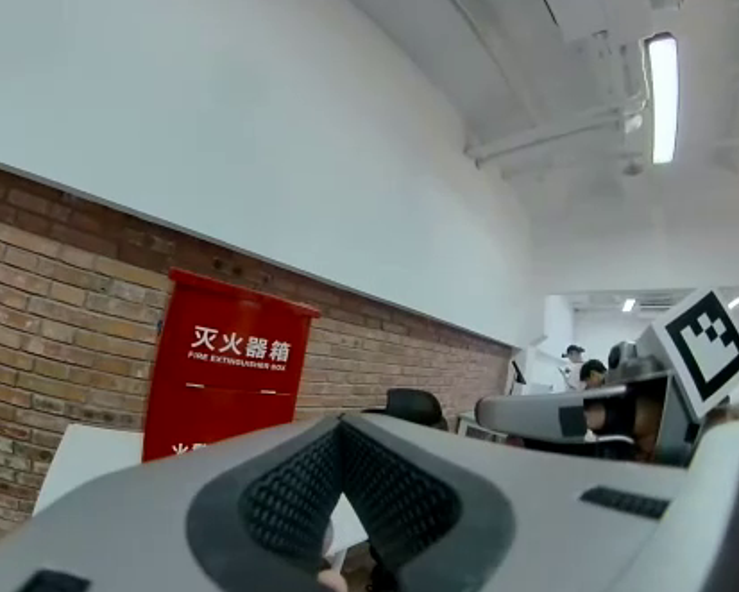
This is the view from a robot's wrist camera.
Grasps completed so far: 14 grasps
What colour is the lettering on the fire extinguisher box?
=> The lettering is white.
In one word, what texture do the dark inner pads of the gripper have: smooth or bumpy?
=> Bumpy
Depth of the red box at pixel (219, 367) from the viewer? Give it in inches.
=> ~19.6 inches
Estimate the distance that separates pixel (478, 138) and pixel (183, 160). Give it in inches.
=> ~97.5 inches
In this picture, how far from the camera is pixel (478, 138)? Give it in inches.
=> ~87.7 inches
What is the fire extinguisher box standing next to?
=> It is standing next to a brick wall.
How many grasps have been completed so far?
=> 14 grasps
